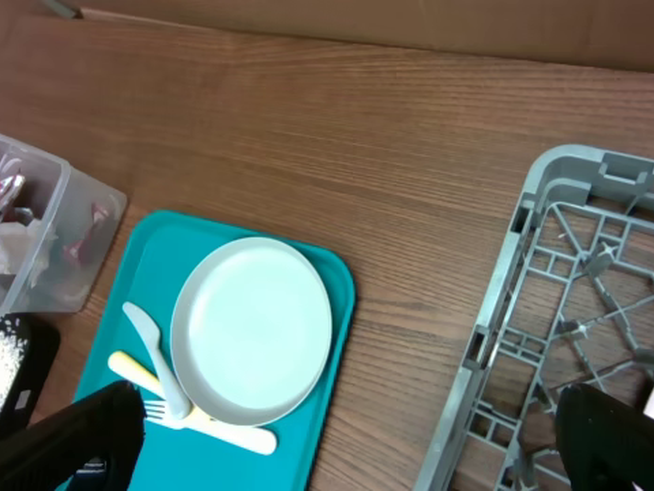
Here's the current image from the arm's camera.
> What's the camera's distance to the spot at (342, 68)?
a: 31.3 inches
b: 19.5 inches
b
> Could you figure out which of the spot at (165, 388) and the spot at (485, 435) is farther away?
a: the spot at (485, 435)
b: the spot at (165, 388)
b
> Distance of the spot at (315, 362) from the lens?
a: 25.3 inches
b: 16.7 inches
b
